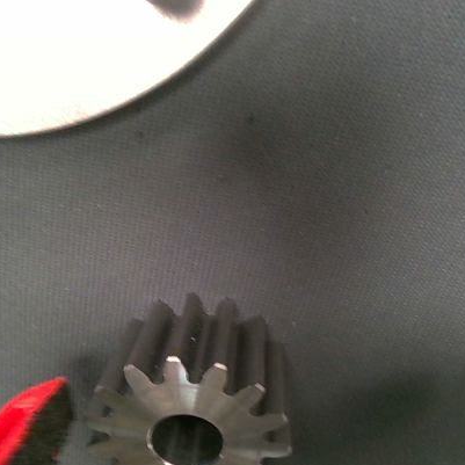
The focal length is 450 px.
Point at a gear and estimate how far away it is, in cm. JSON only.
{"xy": [188, 408], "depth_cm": 8.5}
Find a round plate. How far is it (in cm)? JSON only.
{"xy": [0, 66], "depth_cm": 7.6}
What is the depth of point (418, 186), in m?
0.089
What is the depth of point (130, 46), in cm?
7.4
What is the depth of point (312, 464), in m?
0.123
